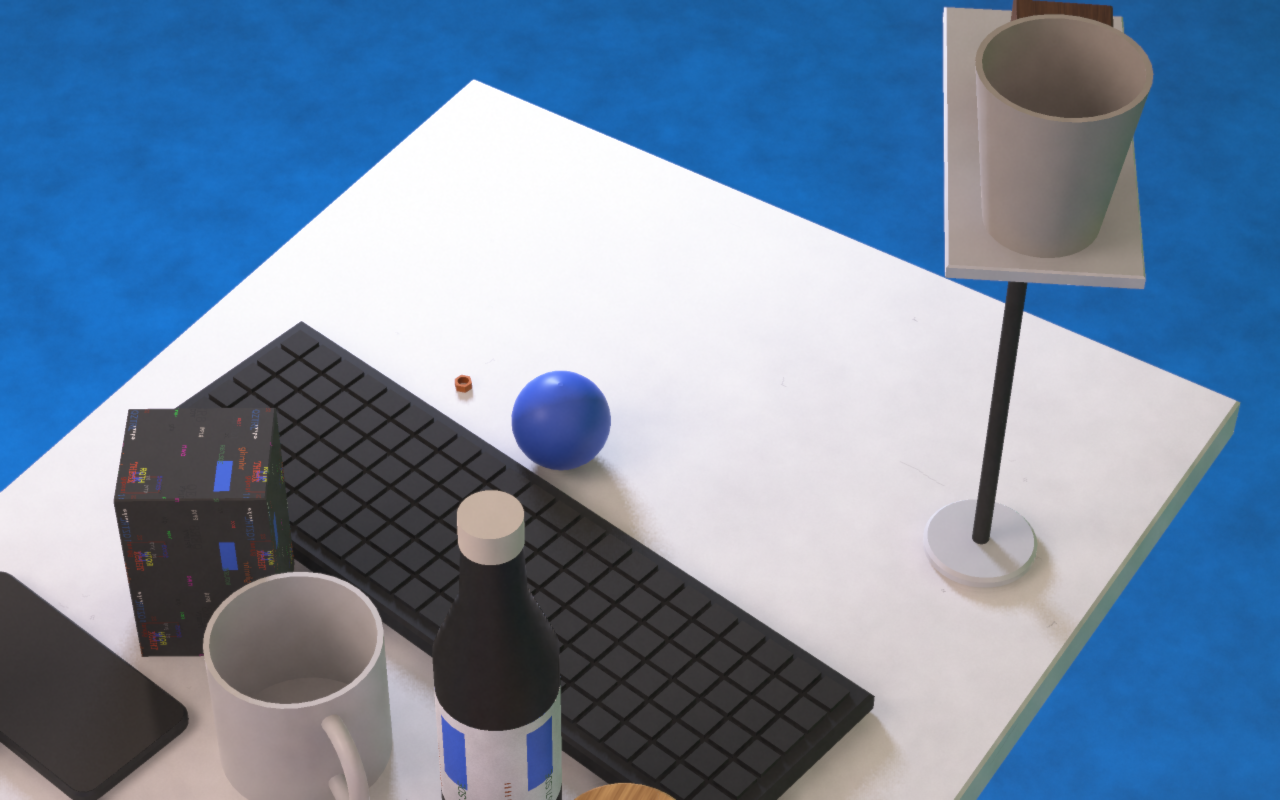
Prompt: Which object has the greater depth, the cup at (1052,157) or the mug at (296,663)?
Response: The mug

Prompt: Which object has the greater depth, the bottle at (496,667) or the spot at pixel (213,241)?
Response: The spot at pixel (213,241)

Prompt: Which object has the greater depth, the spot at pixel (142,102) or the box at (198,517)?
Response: The spot at pixel (142,102)

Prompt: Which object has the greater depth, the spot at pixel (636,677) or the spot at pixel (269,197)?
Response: The spot at pixel (269,197)

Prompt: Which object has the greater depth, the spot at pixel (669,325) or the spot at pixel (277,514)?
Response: The spot at pixel (669,325)

